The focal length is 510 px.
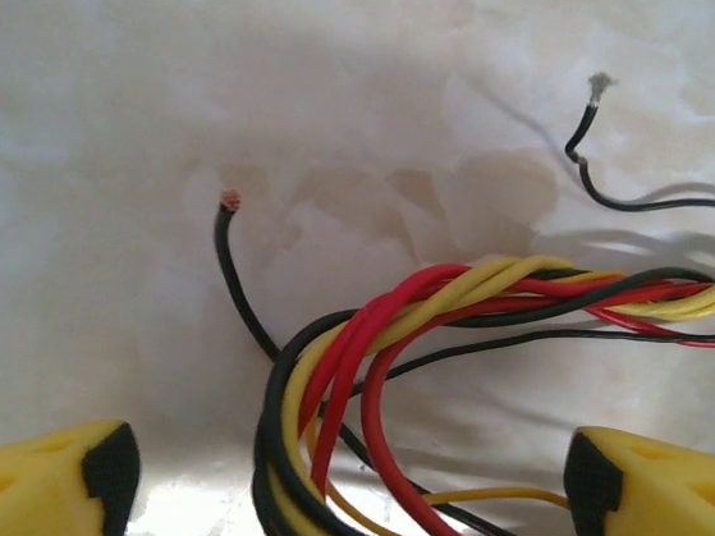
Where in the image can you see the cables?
[369,339]

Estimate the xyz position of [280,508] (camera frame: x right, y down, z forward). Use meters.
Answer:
(-0.011, 0.033, 0.069)

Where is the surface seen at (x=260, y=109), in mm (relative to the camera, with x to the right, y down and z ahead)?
(-20, -32, 102)

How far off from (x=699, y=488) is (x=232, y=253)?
0.287 ft

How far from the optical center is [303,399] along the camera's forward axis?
0.257ft

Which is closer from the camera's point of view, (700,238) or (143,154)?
(143,154)

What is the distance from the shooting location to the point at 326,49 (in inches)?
4.09

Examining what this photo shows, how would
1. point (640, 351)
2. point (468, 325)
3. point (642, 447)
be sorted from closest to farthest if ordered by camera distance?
point (642, 447) < point (468, 325) < point (640, 351)

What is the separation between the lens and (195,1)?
3.85 inches

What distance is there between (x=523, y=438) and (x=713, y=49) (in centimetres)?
10.5

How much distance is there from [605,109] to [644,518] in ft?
0.29

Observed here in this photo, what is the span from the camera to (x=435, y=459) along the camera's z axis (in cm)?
11.6

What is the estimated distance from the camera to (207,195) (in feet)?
0.33

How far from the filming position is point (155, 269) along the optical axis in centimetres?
10.0

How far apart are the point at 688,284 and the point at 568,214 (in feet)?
0.10

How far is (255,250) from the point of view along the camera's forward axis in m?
0.10

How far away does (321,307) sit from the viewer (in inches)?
4.25

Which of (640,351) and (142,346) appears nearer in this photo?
(142,346)
